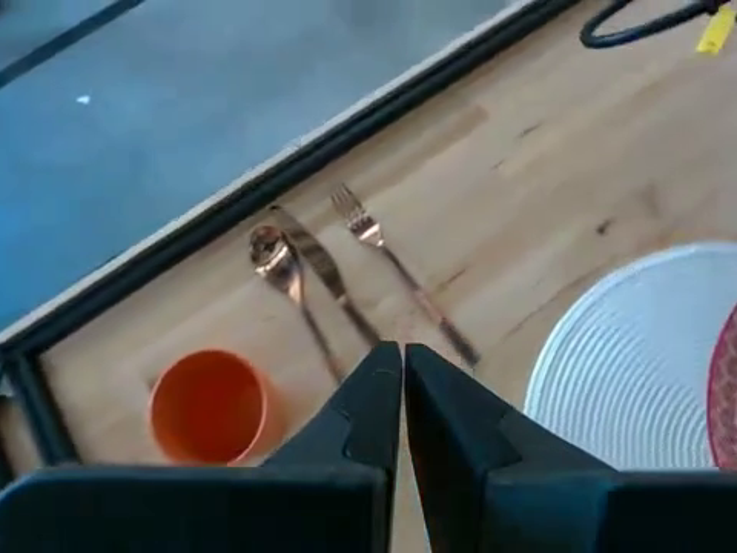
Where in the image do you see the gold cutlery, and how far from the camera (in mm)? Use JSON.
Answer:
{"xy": [326, 268], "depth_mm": 448}

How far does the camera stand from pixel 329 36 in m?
1.58

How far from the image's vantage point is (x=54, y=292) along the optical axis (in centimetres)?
137.7

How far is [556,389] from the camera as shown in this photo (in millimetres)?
394

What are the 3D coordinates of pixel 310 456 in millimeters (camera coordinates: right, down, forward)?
(-7, 22, 60)

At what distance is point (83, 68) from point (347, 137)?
1.59 m

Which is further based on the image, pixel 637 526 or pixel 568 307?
pixel 568 307

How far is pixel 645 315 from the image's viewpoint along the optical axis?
40.8cm

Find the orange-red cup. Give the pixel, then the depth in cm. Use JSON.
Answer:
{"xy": [211, 407], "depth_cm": 38.2}

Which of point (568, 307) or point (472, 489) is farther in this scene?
point (568, 307)

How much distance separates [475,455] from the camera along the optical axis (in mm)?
63

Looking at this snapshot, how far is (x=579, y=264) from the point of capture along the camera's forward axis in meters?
0.43

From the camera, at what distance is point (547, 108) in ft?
1.60

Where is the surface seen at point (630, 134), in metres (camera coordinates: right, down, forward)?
(0.244, -0.133, 0.470)

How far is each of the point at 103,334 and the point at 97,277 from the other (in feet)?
0.18

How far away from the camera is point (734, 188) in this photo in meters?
0.44

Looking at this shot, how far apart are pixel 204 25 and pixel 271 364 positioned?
1.60 m

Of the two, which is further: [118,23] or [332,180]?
[118,23]

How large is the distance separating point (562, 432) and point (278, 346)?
239 millimetres
